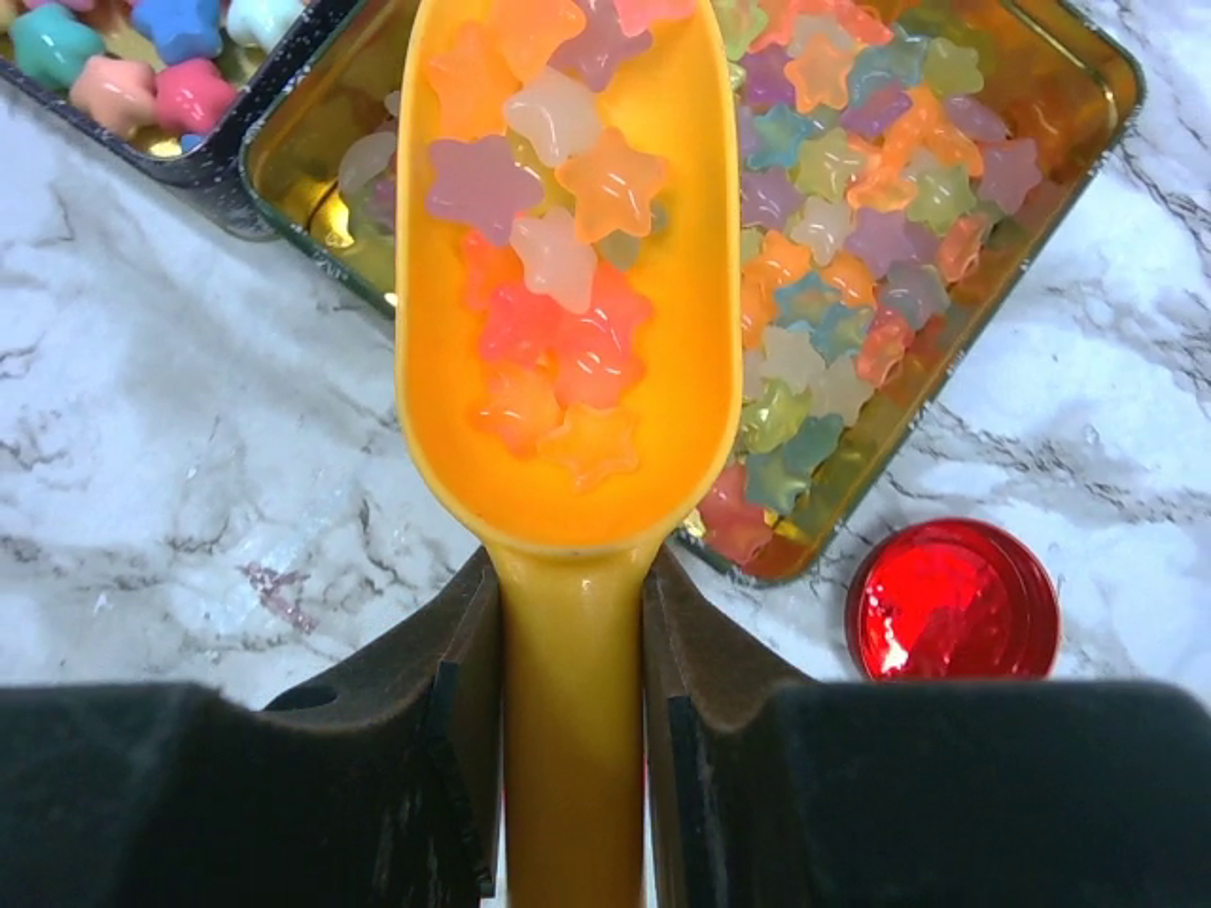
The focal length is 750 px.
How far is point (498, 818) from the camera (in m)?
0.116
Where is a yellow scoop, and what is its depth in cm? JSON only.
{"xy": [570, 549], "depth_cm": 11.4}
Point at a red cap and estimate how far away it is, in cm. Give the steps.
Position in the image: (952, 600)
Edge pixels: (847, 601), (1054, 596)
Size in pixels = sqrt((1054 - 847)^2 + (601 - 596)^2) = 207 px
Physical size: about 6.3 cm
Depth = focal length * physical size / size in pixels = 750 * 6.3 / 207 = 22.8 cm
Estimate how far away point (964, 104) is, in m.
0.226
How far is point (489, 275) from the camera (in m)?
0.126
